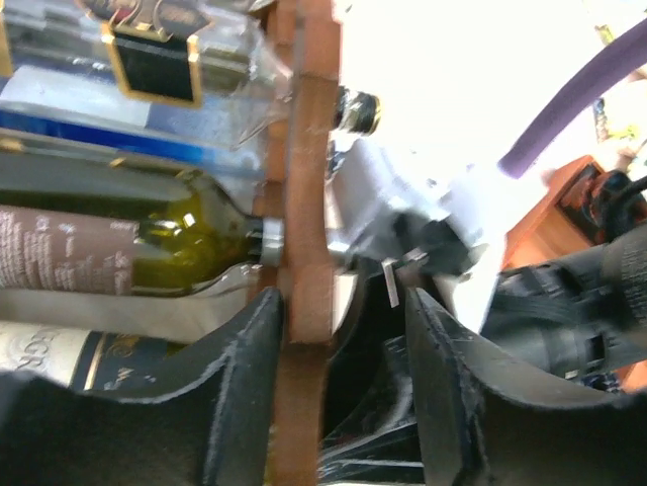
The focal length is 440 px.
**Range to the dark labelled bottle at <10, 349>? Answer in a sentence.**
From the look of it, the dark labelled bottle at <10, 349> is 181 mm from the camera.

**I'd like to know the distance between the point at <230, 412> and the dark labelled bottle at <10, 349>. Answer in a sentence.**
Between the point at <230, 412> and the dark labelled bottle at <10, 349>, the distance is 145 mm.

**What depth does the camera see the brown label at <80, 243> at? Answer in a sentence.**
The photo places the brown label at <80, 243> at a depth of 198 mm.

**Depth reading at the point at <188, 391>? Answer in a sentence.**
From the look of it, the point at <188, 391> is 68 mm from the camera.

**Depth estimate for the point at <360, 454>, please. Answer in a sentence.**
From the look of it, the point at <360, 454> is 203 mm from the camera.

